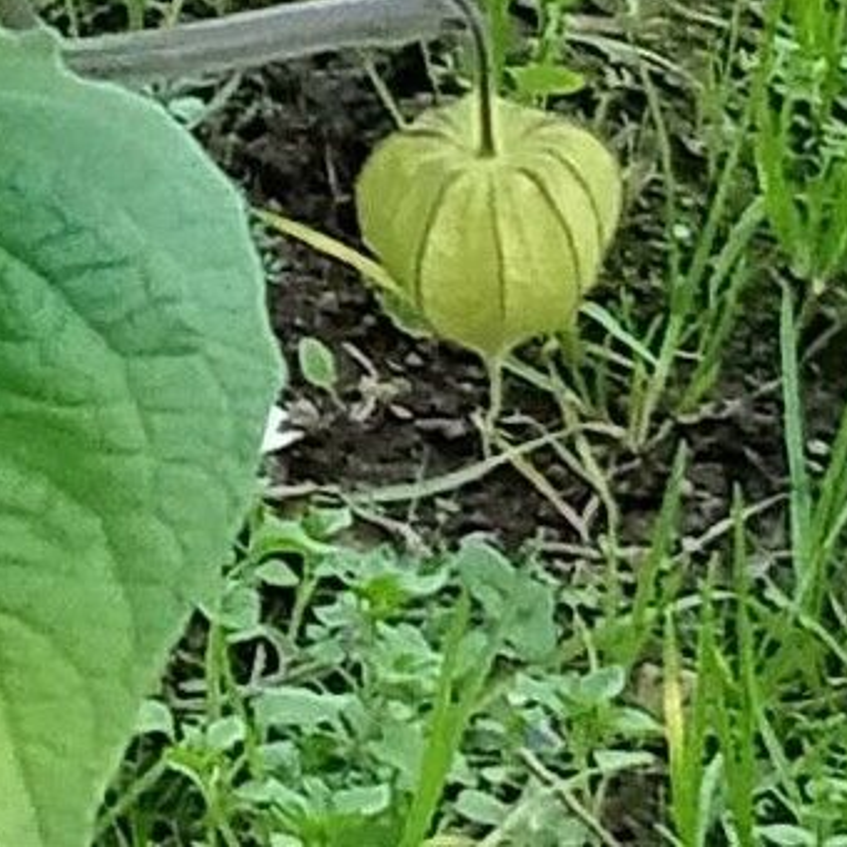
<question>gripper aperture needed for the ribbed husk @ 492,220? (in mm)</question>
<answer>In reality, the ribbed husk @ 492,220 is 34 mm wide.</answer>
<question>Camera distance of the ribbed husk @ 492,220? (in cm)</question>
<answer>The camera is separated from the ribbed husk @ 492,220 by 70.1 cm.</answer>
